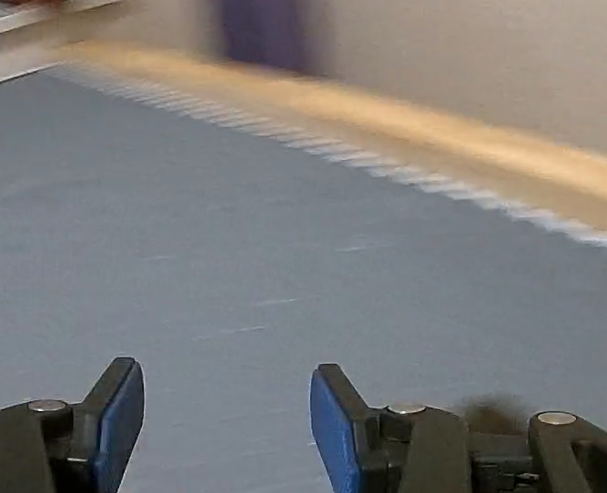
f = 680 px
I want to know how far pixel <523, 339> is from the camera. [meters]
0.412 meters or so.

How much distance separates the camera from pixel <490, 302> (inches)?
17.8 inches from the camera.

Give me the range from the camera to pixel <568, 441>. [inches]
It's 3.4 inches away.

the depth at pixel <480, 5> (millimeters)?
Somewhere near 968 millimeters.

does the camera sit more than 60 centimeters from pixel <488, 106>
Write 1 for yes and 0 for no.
1

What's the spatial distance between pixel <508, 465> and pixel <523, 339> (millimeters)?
Roughly 345 millimeters in a straight line.

